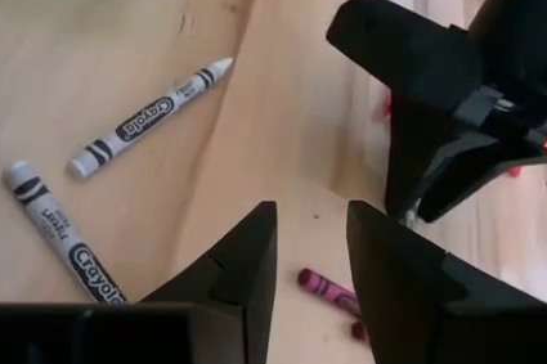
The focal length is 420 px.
Q: If I put my fingers on the left side of the grey crayon at (103, 149), from the camera's view, are they between the grey crayon at (103, 149) and the maroon-purple crayon at (314, 283)?
A: no
Q: Swiping the grey crayon at (103, 149) away from the gripper: left or right, from the camera's view?
A: left
